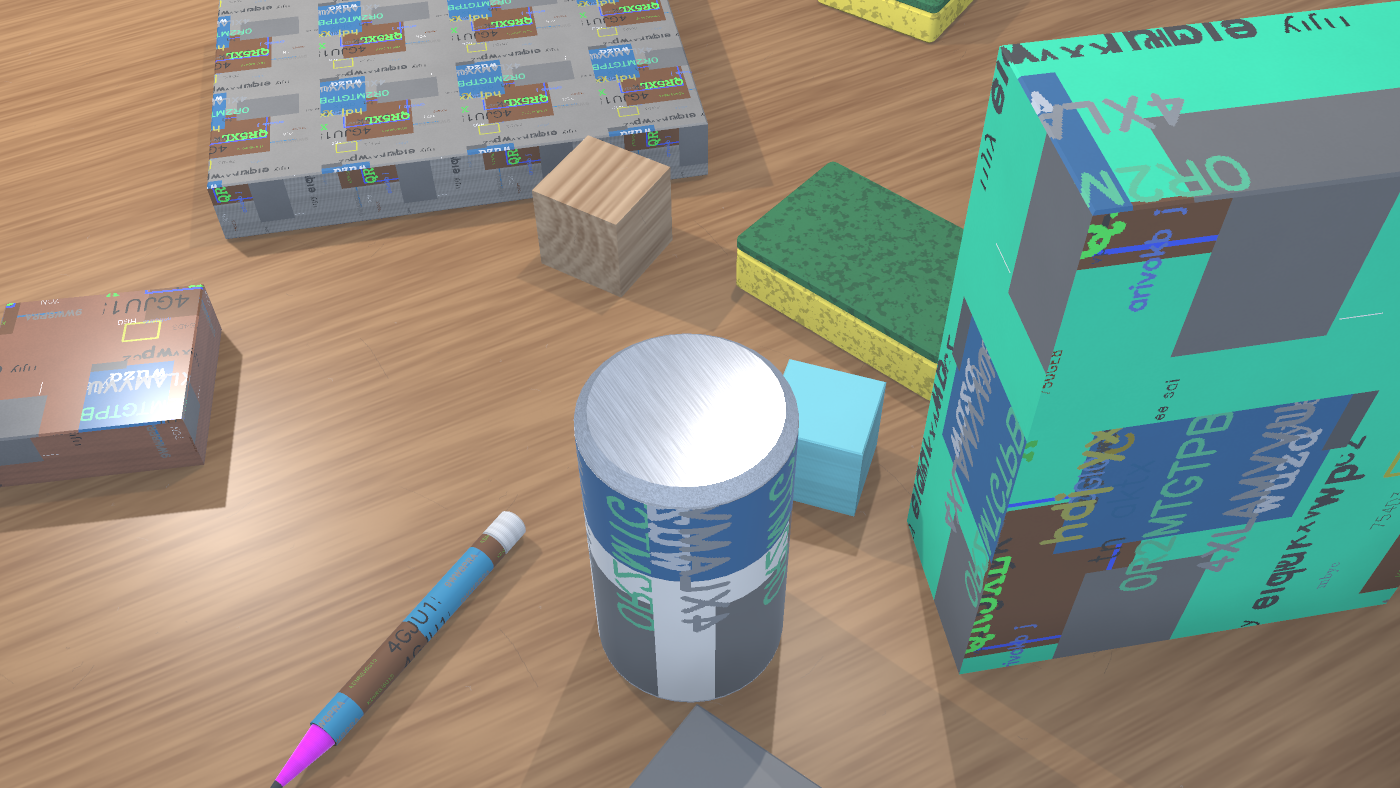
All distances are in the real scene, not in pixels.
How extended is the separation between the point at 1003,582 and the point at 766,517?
0.285ft

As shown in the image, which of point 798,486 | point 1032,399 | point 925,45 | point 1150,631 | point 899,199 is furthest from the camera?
point 925,45

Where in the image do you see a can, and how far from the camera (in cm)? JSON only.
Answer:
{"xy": [688, 511], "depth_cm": 37.0}

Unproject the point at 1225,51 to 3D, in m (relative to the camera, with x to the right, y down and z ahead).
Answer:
(0.135, -0.088, 0.343)

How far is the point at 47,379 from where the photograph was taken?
0.52 m

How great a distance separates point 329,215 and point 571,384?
0.502 feet

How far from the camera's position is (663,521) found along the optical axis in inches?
14.76

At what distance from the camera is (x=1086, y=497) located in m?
0.39

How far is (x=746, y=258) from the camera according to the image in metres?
0.57

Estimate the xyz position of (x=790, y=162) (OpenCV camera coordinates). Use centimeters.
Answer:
(4.4, -11.2, 64.7)

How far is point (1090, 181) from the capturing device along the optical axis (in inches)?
12.19

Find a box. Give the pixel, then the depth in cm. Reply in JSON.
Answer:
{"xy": [106, 384], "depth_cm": 51.8}

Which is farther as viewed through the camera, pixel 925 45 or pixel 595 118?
pixel 925 45

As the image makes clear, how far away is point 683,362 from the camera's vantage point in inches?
15.68

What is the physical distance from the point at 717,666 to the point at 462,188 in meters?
0.28

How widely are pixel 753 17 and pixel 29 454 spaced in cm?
42.5

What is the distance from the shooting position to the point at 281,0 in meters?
0.68

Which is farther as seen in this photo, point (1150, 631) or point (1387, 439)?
point (1150, 631)

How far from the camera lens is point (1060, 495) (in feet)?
1.28
